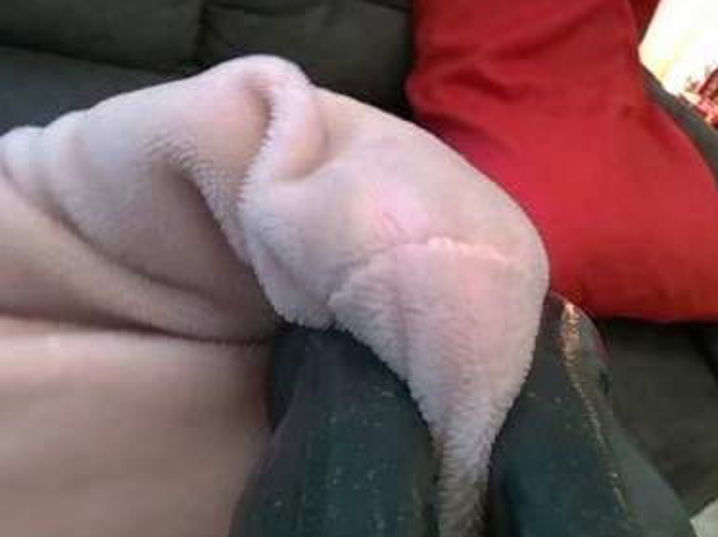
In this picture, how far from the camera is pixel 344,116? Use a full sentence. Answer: From the viewpoint of this photo, pixel 344,116 is 94 mm away.
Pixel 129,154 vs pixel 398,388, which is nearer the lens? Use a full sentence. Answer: The nearer to the camera, of pixel 129,154 and pixel 398,388, is pixel 398,388.
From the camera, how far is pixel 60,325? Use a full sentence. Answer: Pixel 60,325 appears at a camera distance of 104 mm.
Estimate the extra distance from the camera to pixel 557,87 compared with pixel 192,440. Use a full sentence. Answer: Measured from the camera, pixel 557,87 sits behind pixel 192,440 by 791 mm.
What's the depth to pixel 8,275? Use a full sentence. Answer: In this image, the depth of pixel 8,275 is roughly 102 mm.
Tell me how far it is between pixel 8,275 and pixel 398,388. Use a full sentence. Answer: The segment joining pixel 8,275 and pixel 398,388 has a length of 61 mm.
